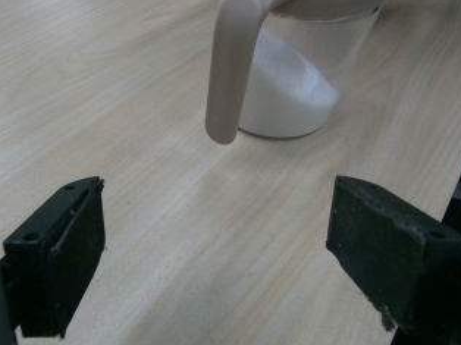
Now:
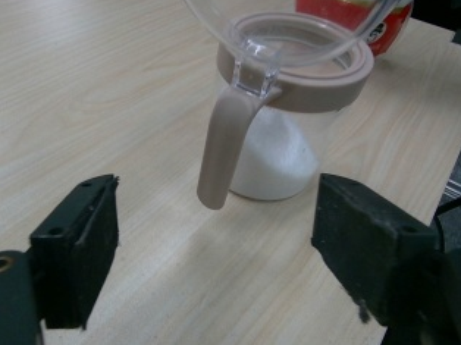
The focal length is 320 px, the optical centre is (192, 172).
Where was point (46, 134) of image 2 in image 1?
[44, 86]
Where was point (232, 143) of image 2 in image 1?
[241, 53]
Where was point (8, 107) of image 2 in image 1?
[3, 63]
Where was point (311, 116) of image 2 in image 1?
[331, 24]
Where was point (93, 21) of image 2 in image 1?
out of view
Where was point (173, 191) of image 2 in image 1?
[181, 134]
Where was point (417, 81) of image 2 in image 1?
[447, 12]
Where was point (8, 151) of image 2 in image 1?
[5, 105]
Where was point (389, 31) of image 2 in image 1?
out of view
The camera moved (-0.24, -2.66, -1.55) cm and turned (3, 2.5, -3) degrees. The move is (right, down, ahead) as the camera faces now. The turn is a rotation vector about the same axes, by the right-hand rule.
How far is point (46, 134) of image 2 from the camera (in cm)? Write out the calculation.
Match in image 1: (44, 86)
Lens distortion: small
Corrected for the turn = (44, 86) rotated by (-3, -2.5, 3) degrees = (33, 94)
Shift in y = 94 − 134 = -40 px
Pixels from centre = 94 − 172 = -78 px
Depth = (focal length × move down − pixels from centre × move ahead) / shift = (320 × (-2.66) − (-78) × (-1.55)) / (-40) = (-851.2 − 120.9) / (-40) = -972.1 / (-40) = 24.3 cm
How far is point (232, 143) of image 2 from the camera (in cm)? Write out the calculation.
Match in image 1: (241, 53)
Lens distortion: small
Corrected for the turn = (241, 53) rotated by (-3, -2.5, 3) degrees = (232, 75)
Shift in y = 75 − 143 = -68 px
Pixels from centre = 75 − 172 = -97 px
Depth = (focal length × move down − pixels from centre × move ahead) / shift = (320 × (-2.66) − (-97) × (-1.55)) / (-68) = (-851.2 − 150.35) / (-68) = -1001.55 / (-68) = 14.7 cm
